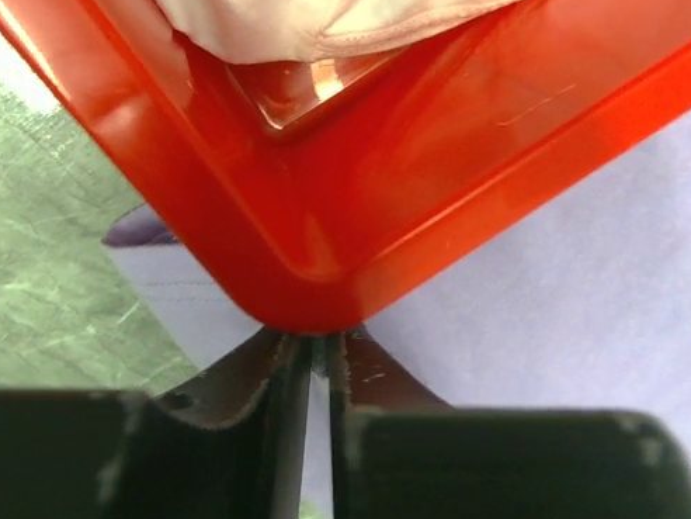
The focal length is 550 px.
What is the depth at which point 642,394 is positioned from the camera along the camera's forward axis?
276 millimetres

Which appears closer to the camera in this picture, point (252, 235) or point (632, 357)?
point (252, 235)

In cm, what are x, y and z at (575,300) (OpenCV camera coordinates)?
(9.7, 1.7, 23.3)

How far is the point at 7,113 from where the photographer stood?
5.82 inches

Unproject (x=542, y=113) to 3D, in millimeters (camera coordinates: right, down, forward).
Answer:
(41, -30, 113)

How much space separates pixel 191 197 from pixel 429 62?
0.315ft

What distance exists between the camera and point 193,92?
0.10 m

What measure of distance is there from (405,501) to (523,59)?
0.414 feet

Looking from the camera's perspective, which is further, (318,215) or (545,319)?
(545,319)

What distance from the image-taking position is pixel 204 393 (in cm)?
8.0

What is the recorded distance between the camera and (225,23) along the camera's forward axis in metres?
0.12

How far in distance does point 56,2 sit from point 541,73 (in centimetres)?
9.8

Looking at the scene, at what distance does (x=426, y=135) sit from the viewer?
130 millimetres

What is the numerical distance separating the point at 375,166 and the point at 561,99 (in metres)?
0.04

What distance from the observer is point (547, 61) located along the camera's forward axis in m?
0.13

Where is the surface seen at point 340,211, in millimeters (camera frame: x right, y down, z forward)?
(-1, -11, 124)

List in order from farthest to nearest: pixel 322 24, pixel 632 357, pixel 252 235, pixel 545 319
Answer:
pixel 632 357
pixel 545 319
pixel 322 24
pixel 252 235

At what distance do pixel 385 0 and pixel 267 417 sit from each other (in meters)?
0.11

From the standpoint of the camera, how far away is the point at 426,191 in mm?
113

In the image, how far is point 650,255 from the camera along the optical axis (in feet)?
0.76

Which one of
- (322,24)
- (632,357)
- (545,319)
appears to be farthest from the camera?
(632,357)

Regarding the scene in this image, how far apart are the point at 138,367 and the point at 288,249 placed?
119 millimetres

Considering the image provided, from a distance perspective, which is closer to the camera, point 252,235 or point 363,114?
point 252,235
